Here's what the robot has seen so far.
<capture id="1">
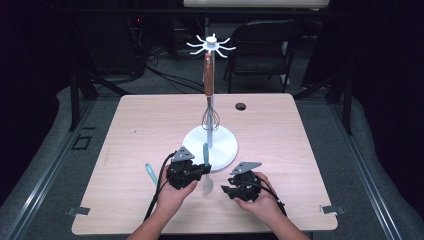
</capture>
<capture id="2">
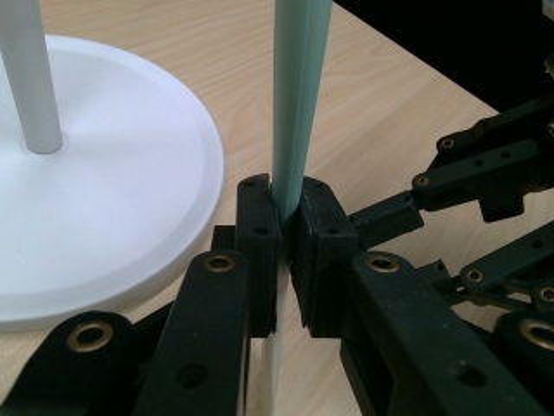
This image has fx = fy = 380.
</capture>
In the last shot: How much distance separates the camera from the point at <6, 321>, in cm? Roughly 15.2 cm from the viewpoint.
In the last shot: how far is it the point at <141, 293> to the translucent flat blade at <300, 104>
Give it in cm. approx 14.7 cm
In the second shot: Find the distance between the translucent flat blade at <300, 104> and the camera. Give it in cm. I'd estimate 7.2 cm.
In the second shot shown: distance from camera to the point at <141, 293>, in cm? I'd say 18.4 cm.
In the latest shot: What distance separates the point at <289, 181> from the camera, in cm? The depth is 8.8 cm.
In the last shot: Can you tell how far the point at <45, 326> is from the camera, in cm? Somewhere near 16.3 cm.
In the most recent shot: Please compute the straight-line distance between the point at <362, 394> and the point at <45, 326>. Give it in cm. Straight line: 15.1 cm.
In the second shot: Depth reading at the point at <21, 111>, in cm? The point at <21, 111> sits about 18.3 cm away.
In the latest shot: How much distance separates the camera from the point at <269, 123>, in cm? The camera is 29.3 cm from the point at <269, 123>.
